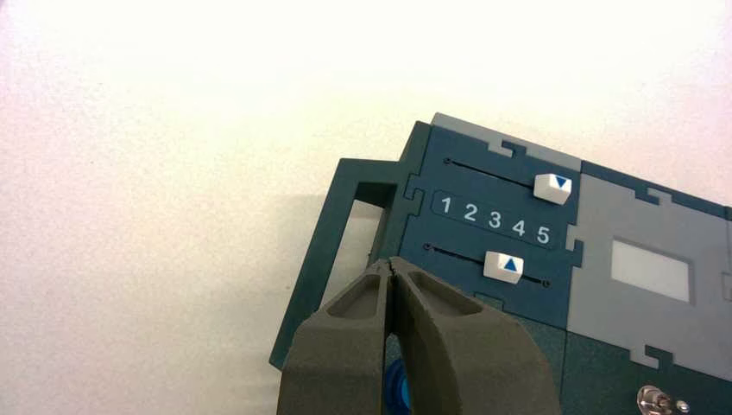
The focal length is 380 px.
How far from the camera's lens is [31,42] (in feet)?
1.047

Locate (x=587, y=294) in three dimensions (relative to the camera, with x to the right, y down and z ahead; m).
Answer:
(0.125, 0.048, 0.209)

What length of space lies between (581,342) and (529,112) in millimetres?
228

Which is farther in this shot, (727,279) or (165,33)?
(165,33)

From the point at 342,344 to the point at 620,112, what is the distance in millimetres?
406

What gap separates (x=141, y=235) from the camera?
0.906 ft

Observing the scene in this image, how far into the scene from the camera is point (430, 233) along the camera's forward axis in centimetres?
20.9

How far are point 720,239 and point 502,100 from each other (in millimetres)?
196

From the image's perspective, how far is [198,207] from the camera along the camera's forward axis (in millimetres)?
288

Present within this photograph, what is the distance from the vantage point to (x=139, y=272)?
268 millimetres

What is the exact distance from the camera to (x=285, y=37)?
0.350 meters

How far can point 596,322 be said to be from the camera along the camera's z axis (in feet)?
0.671

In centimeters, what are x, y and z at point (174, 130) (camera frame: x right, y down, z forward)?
(-15.7, -6.4, 30.6)

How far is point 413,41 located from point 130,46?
25.8 cm

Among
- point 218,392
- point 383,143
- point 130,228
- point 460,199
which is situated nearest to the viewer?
point 460,199

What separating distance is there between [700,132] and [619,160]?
10.3 cm

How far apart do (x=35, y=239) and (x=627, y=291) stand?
39.3 cm

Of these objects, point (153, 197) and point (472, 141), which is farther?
point (153, 197)

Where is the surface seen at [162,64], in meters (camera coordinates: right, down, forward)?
(-0.178, -0.127, 0.326)

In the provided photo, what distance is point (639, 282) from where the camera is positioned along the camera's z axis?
0.709ft

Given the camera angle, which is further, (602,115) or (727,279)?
(602,115)

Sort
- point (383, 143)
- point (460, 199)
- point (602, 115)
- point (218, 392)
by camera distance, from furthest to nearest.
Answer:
1. point (602, 115)
2. point (383, 143)
3. point (218, 392)
4. point (460, 199)

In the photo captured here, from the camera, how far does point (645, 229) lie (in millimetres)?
228
